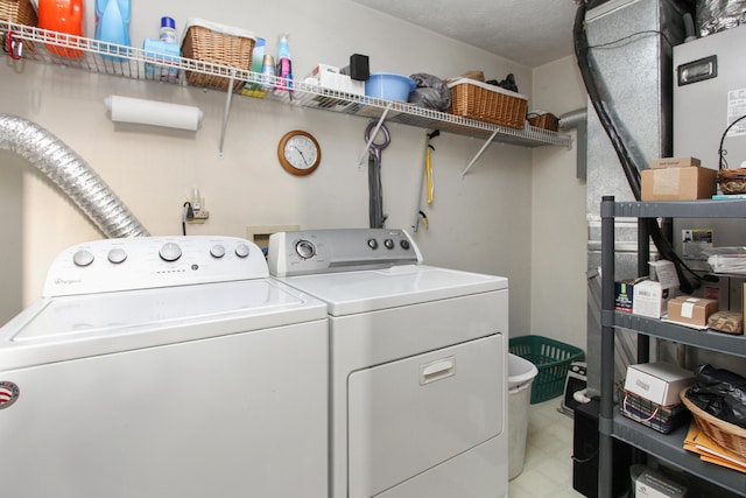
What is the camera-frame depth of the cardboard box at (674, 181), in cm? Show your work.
Edge pixels: (640, 183), (716, 183)
Real span across the view ≈ 26.0 cm
Span in the image = 716 − 640 = 76 px
Focal length ≈ 380 px
Depth = focal length × real span / span in the image = 380 × 26.0 / 76 = 130.0 cm
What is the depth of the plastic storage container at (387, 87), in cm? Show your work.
Edge pixels: (365, 82), (415, 88)
Real span across the view ≈ 26.2 cm
Span in the image = √((415 − 365)² + (88 − 82)²) = 50 px
Depth = focal length × real span / span in the image = 380 × 26.2 / 50 = 199.1 cm
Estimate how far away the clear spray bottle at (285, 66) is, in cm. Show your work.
Edge pixels: (286, 35), (284, 91)
Real span across the view ≈ 25.9 cm
Span in the image = √((286 − 284)² + (91 − 35)²) = 56 px
Depth = focal length × real span / span in the image = 380 × 25.9 / 56 = 175.8 cm
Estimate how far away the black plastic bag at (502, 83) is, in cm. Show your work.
Edge pixels: (485, 81), (518, 91)
Real span across the view ≈ 22.3 cm
Span in the image = √((518 − 485)² + (91 − 81)²) = 34 px
Depth = focal length × real span / span in the image = 380 × 22.3 / 34 = 249.2 cm
